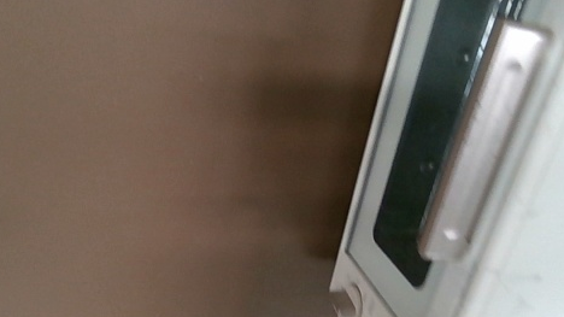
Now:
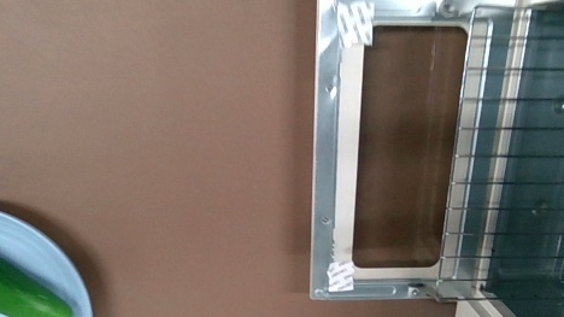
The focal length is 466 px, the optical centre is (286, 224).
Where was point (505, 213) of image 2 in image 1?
[396, 166]
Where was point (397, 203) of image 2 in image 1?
[283, 144]
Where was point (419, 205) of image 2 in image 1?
[308, 149]
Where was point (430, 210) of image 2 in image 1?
[318, 156]
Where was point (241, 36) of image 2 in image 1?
out of view
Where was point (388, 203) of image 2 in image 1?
[274, 143]
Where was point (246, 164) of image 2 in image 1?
[104, 74]
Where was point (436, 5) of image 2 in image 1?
out of view
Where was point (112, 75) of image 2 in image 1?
out of view
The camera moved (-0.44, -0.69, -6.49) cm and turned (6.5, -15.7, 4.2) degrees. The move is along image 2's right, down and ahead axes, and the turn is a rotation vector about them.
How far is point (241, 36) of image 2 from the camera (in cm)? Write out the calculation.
Match in image 1: out of view, so can't triangulate
Estimated depth ≈ 41.1 cm
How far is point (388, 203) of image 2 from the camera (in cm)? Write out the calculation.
Match in image 1: (274, 143)
Lens distortion: small
With the camera's turn undone = (274, 143) rotated by (-6.5, 15.7, -4.2) degrees = (399, 192)
Shift in x = 399 - 388 = 11 px
Pixels from centre = 399 - 286 = 113 px
Depth = (focal length × move right - pixels from centre × move ahead) / shift = (466 × (-0.44) - 113 × (-6.49)) / 11 = (-205.04 - (-733.37)) / 11 = 528.33 / 11 = 48.0 cm
